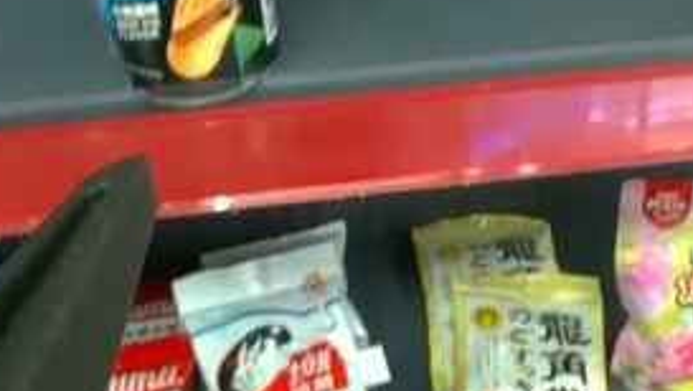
Operator: How far back from the lens is the spot at pixel x=26, y=87?
Robot: about 34.4 cm
Operator: What's the depth to the spot at pixel x=186, y=151?
Robot: about 33.0 cm
Operator: I need to know which is nearer the camera, the spot at pixel x=506, y=11 or the spot at pixel x=580, y=201.
Robot: the spot at pixel x=506, y=11
Operator: What is the distance between the camera and the spot at pixel x=272, y=298?
Robot: about 71.9 cm
Operator: What's the camera's distance to the spot at pixel x=130, y=118?
Robot: about 32.7 cm
Operator: The spot at pixel x=506, y=11 to the spot at pixel x=272, y=298, how far?
Robot: about 41.6 cm
Operator: Looking at this photo, what's the depth of the spot at pixel x=275, y=387?
Robot: about 67.9 cm
Operator: In three-dimensional space, how far apart are the spot at pixel x=186, y=151 and the spot at pixel x=130, y=118?
Robot: about 2.4 cm
